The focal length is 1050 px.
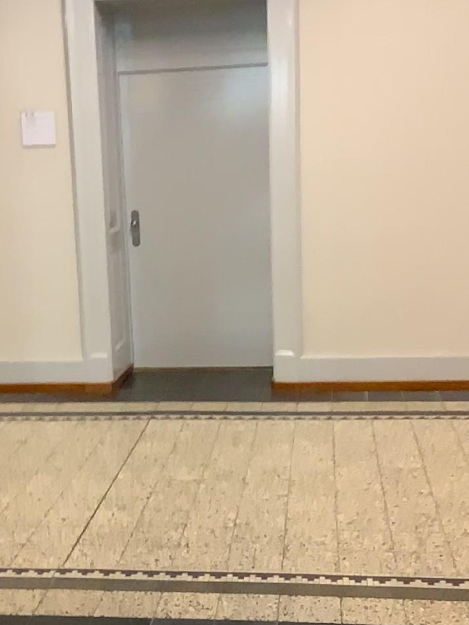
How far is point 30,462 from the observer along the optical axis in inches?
193

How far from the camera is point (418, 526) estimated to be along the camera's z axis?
405 cm

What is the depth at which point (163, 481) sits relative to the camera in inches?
181

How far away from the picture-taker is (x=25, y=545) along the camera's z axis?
3921mm

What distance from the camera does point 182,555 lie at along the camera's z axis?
3.82m
